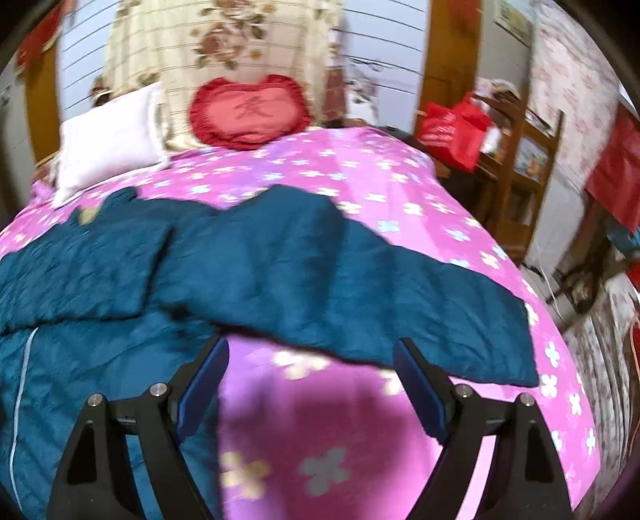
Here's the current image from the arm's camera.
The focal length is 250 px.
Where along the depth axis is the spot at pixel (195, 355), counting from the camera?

175 millimetres

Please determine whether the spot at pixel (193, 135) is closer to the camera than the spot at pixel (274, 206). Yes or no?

no

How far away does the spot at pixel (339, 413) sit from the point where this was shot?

178 millimetres

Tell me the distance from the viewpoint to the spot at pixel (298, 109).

759 millimetres

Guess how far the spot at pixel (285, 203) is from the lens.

245 millimetres

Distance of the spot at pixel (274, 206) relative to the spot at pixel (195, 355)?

158 millimetres

